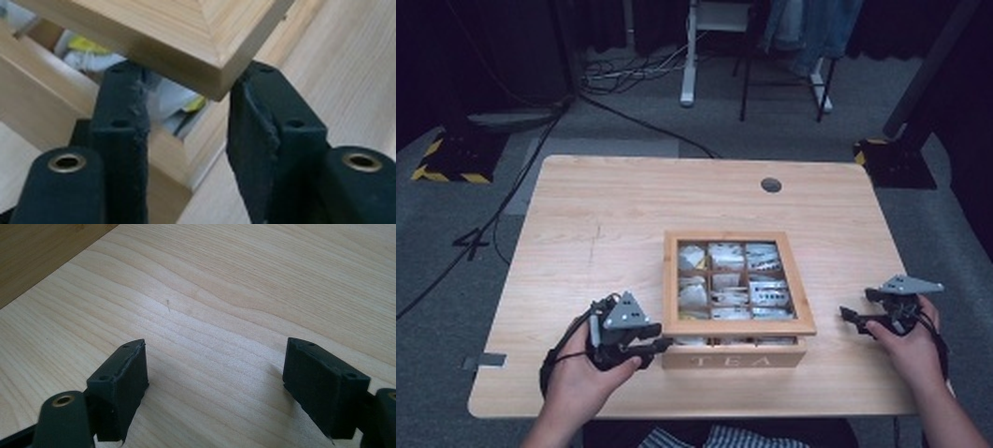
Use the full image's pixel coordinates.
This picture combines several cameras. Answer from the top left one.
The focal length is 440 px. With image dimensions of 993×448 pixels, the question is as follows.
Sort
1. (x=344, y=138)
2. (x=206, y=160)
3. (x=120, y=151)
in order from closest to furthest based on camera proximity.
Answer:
(x=120, y=151) → (x=206, y=160) → (x=344, y=138)

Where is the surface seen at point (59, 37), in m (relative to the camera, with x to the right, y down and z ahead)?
(-0.054, -0.029, 0.165)

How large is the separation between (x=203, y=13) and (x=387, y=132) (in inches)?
7.30

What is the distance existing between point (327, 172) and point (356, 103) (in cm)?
19.0

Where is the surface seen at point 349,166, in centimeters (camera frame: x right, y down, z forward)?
(2.5, 0.9, 7.6)

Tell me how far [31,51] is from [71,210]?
9.6cm

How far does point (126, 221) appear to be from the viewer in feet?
0.285

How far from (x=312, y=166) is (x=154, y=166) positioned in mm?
61

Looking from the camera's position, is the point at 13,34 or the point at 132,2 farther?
the point at 13,34

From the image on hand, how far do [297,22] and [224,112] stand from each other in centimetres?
4.8

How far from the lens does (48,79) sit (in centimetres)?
14.0

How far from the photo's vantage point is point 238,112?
102mm

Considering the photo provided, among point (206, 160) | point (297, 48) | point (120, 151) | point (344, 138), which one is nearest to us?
point (120, 151)

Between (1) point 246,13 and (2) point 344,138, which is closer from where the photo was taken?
(1) point 246,13

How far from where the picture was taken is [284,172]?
0.275 feet

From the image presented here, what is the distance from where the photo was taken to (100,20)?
0.097 meters

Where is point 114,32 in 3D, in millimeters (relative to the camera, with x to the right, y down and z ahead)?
(-19, -18, 98)

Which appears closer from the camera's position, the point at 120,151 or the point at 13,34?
the point at 120,151

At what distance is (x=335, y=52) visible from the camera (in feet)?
0.878

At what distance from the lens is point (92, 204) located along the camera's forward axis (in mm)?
65

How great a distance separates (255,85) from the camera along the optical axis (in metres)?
0.099

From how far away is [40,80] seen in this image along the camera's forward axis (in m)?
0.140
